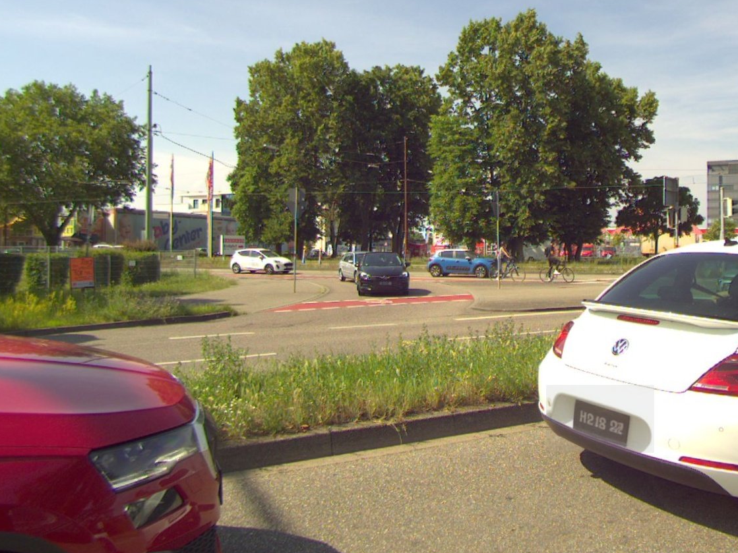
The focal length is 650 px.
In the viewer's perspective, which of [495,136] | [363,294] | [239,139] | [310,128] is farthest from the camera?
[239,139]

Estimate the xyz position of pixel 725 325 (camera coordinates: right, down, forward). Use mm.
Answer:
(1878, 253, 3306)

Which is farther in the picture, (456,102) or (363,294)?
(456,102)

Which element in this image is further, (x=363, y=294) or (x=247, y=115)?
(x=247, y=115)

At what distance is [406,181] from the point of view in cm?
7071

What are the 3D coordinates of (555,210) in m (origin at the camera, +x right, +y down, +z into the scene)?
(17.43, -5.89, 59.19)

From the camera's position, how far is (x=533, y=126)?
54283mm

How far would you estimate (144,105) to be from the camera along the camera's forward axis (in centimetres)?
3338

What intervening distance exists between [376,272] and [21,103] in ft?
244

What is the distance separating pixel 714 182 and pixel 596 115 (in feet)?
124

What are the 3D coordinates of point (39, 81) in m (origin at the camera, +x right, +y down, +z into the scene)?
(-40.32, -23.20, 82.08)

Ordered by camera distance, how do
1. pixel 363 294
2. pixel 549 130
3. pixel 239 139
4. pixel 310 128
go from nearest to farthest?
pixel 363 294, pixel 549 130, pixel 310 128, pixel 239 139

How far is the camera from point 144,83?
33.4 m

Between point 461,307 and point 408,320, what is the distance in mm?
2876

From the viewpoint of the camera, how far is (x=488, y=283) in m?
24.9

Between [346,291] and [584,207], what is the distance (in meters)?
45.3

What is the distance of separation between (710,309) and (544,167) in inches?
2048

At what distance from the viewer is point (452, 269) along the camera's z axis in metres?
36.3

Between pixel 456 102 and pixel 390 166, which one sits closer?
pixel 456 102

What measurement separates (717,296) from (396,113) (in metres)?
72.8

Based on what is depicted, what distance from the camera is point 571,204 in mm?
59279

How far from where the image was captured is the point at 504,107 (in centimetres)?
5939

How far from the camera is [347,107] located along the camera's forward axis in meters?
67.6
